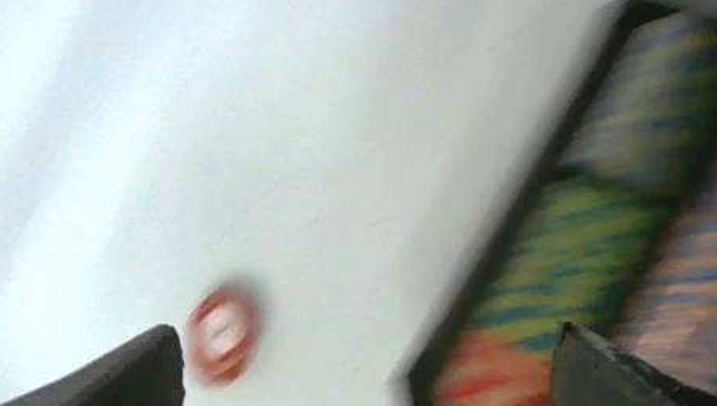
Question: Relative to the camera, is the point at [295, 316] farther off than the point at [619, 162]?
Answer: Yes.

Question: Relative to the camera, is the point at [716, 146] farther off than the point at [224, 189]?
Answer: No.

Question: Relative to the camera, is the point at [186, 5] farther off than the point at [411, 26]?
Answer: Yes.

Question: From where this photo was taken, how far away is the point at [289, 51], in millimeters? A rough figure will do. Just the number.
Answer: 432

